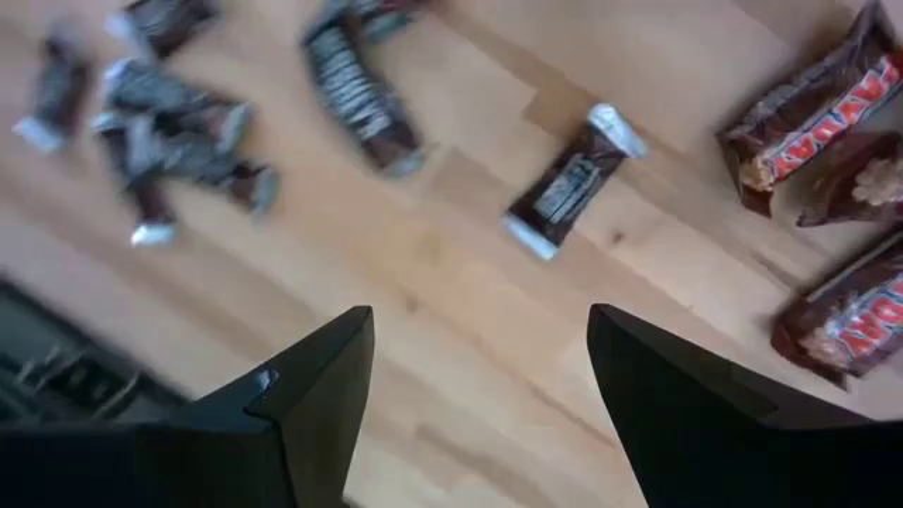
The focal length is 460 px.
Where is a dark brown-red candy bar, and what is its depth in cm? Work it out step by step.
Pixel: (826, 99)
Endpoints: (788, 80), (839, 133)
Span in the image = sqrt((839 - 788)**2 + (133 - 80)**2) = 74 px
Real span ~ 2.7 cm
Depth = focal length * real span / span in the image = 460 * 2.7 / 74 = 16.8 cm
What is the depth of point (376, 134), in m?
0.22
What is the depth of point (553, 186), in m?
0.21
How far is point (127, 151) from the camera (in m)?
0.26
